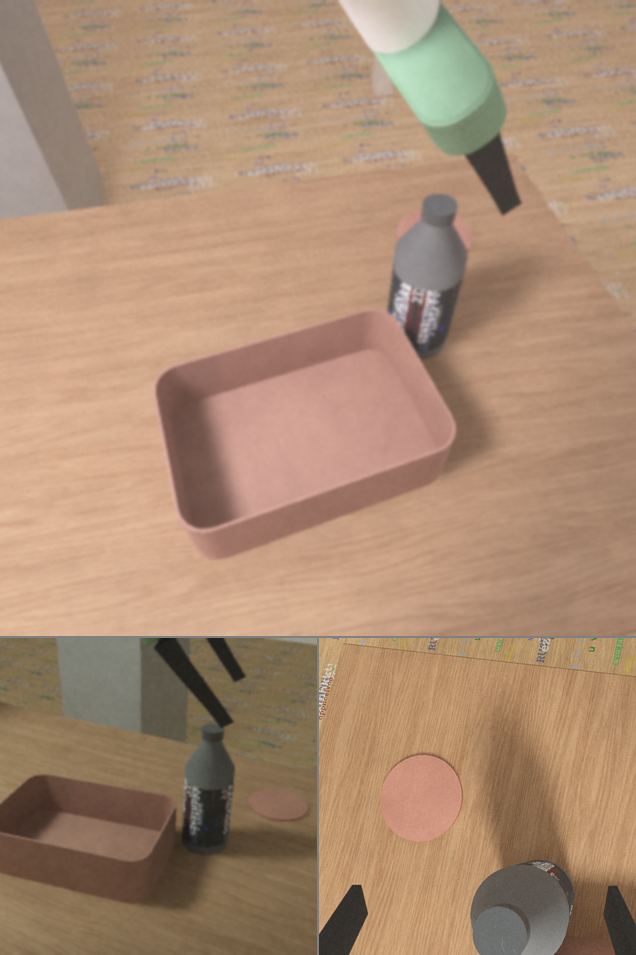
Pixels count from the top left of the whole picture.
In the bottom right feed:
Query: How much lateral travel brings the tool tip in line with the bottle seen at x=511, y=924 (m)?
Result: Should be 0.011 metres right.
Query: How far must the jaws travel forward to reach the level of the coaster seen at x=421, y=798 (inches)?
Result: Around 9.6 inches forward.
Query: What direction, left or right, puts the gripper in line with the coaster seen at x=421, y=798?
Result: My answer: left.
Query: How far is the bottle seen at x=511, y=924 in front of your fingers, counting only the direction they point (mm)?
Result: The bottle seen at x=511, y=924: 22 millimetres.
